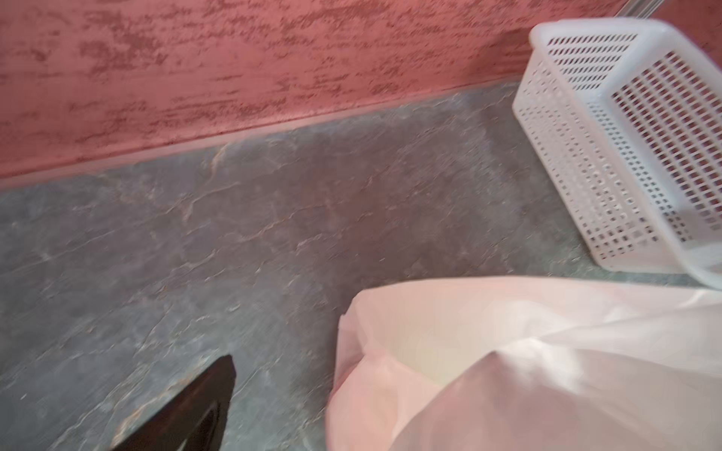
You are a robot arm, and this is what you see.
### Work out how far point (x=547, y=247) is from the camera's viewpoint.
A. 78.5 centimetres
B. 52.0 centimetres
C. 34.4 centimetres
C.

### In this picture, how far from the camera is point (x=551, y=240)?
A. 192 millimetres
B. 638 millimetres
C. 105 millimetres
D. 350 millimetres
D.

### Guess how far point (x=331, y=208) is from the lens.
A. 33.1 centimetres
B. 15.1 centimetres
A.

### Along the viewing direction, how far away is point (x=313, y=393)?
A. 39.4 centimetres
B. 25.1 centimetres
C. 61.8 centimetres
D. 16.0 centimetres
B.

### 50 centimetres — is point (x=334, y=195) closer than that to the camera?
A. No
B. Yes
B.

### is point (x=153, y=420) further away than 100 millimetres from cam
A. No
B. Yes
A.

